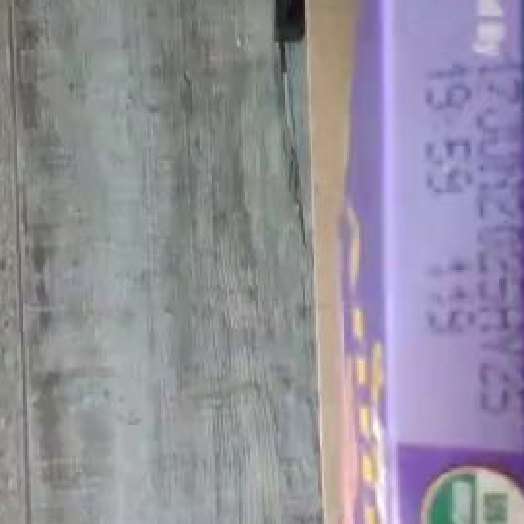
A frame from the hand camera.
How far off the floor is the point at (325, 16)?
74 millimetres
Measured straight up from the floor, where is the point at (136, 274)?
0 millimetres
